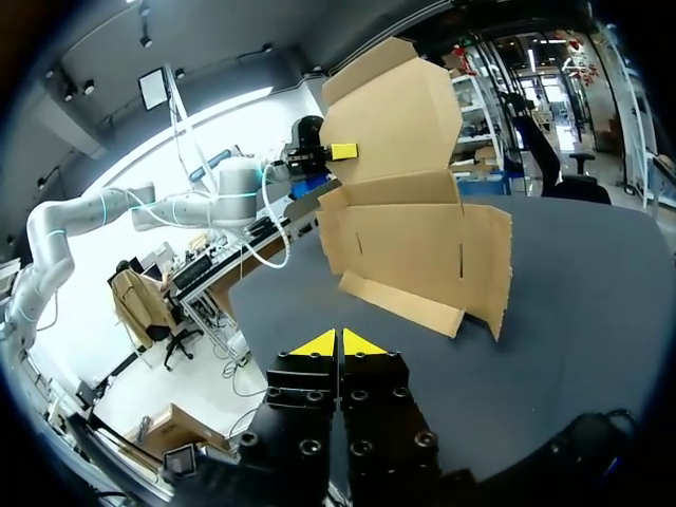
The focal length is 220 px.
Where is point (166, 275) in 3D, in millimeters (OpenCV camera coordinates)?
(-2295, 281, 2261)

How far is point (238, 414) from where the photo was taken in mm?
1031

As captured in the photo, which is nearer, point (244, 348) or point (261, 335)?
point (261, 335)

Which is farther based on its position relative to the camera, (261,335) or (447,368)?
(261,335)

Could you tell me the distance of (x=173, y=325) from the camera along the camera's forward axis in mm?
1689

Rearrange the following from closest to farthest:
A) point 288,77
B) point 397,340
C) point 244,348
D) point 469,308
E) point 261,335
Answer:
point 469,308 < point 397,340 < point 261,335 < point 244,348 < point 288,77

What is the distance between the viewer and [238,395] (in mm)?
1187

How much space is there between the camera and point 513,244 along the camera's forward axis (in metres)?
0.322

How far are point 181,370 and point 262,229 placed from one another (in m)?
1.769

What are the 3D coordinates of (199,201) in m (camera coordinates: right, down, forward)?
(-0.346, -0.128, 0.454)

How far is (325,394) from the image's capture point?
0.218ft

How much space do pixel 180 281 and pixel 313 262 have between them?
1.151m

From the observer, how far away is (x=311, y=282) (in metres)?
0.529

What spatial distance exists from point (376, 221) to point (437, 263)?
0.360 feet

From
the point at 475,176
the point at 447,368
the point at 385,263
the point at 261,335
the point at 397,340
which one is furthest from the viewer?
the point at 475,176

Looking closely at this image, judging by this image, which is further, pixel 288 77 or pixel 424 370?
pixel 288 77

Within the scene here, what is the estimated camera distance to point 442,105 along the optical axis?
0.167m

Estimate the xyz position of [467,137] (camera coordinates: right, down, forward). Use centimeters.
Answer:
(146.0, -133.7, 201.0)

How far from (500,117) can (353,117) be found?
9.104 ft

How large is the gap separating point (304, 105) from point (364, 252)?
13.366ft

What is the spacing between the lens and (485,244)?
19.5 cm

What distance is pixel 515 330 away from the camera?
19.8 centimetres

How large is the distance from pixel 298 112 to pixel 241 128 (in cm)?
106.5
